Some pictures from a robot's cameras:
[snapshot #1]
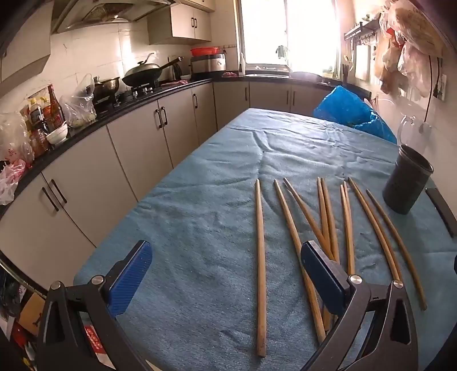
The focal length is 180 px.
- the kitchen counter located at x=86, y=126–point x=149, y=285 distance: 82 cm
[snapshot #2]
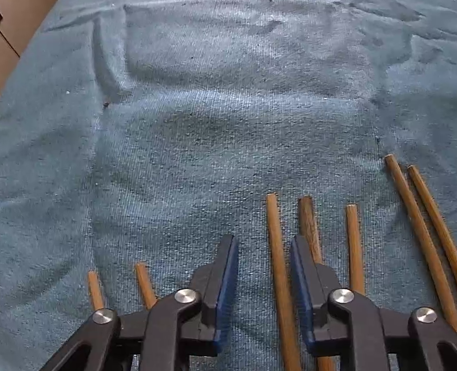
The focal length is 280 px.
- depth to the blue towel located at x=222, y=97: 16 cm
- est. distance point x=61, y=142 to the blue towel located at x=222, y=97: 11 cm
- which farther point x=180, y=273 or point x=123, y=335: point x=180, y=273
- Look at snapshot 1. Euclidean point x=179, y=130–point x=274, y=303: 128 cm
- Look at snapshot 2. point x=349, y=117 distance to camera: 15 cm
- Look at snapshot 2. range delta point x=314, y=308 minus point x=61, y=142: -8 cm
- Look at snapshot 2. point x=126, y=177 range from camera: 14 cm
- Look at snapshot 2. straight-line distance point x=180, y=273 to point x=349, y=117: 13 cm
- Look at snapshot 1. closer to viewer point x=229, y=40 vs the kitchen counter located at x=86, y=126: the kitchen counter located at x=86, y=126
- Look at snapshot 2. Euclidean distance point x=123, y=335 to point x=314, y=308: 6 cm
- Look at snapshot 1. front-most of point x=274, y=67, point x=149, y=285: point x=149, y=285
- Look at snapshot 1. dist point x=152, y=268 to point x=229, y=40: 228 cm
